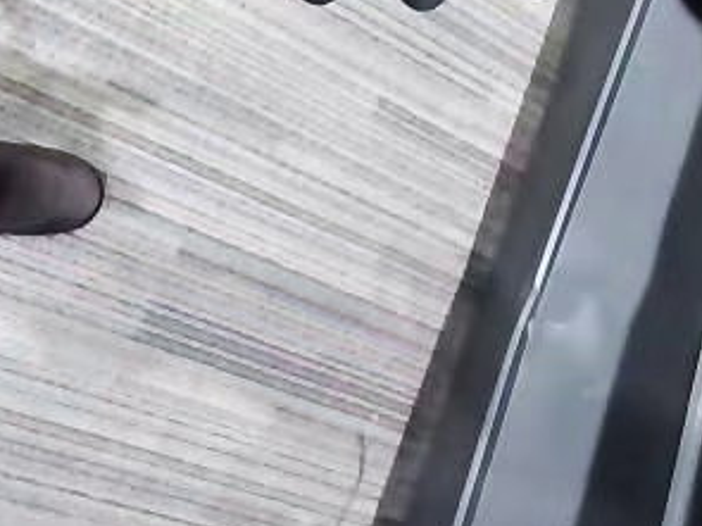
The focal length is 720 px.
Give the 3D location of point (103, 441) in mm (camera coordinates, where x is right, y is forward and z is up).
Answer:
(-185, 586, -131)

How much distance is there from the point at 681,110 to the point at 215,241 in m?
0.42

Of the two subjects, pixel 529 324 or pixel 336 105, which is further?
pixel 336 105

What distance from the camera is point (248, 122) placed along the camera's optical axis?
608mm

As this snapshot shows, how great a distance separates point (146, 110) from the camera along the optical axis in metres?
0.58

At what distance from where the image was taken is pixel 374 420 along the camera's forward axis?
661mm

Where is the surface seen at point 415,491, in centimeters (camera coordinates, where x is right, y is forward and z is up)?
(5.7, 65.4, -19.3)

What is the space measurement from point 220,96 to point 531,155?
0.30 m

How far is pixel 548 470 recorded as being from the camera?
1.894 feet

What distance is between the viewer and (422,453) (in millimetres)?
671

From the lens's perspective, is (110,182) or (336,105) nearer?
(110,182)

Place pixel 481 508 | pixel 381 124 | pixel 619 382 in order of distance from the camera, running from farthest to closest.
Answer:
pixel 381 124
pixel 619 382
pixel 481 508

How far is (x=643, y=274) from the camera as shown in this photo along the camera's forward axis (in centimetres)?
60.5

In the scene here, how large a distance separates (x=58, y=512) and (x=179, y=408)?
0.11 m

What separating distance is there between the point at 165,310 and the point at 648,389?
0.40m

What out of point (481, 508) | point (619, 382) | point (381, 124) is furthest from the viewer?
point (381, 124)

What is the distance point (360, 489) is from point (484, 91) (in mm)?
378

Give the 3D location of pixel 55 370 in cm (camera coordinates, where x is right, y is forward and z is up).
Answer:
(-21.7, 57.2, -7.6)

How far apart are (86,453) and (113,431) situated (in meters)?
0.02

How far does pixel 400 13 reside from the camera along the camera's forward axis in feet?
2.13

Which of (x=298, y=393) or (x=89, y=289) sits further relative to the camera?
(x=298, y=393)

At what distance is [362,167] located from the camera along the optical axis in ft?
2.11

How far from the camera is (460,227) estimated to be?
0.68m
